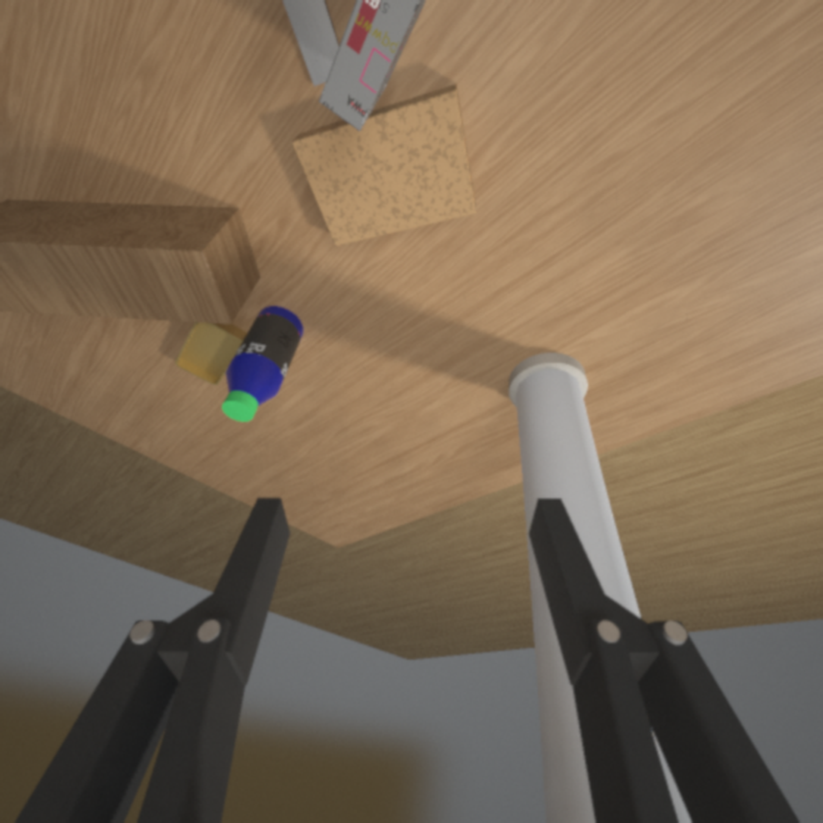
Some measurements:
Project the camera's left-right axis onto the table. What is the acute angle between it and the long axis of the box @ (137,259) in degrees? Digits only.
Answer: 0
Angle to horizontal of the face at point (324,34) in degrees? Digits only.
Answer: 1
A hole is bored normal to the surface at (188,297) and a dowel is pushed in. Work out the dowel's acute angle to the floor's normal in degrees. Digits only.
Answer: 0
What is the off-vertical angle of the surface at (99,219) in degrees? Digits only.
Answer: 0
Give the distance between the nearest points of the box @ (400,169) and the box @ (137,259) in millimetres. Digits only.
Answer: 82
